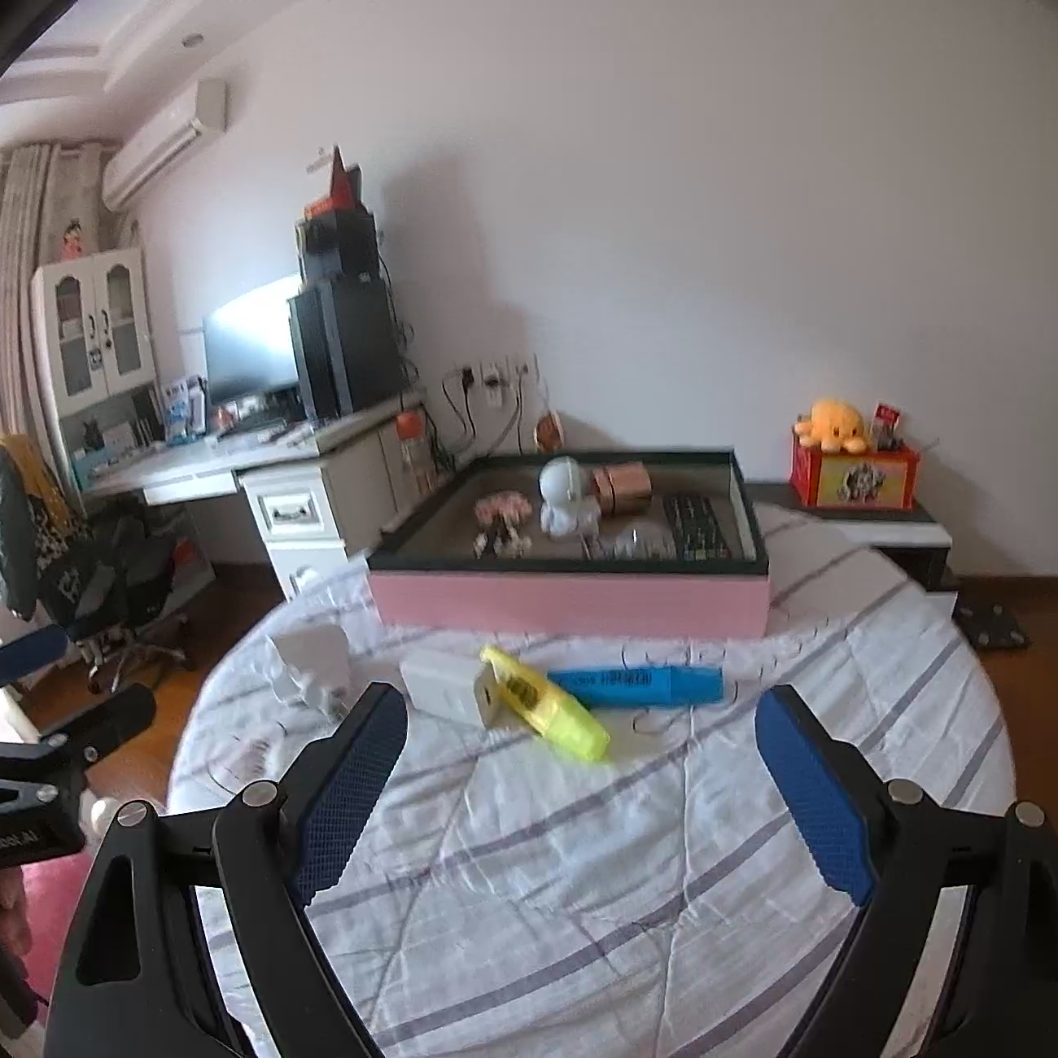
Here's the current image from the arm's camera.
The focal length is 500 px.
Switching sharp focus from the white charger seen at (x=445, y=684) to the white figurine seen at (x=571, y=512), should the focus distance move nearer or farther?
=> farther
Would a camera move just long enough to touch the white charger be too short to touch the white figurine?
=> yes
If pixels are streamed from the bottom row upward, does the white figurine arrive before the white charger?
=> no
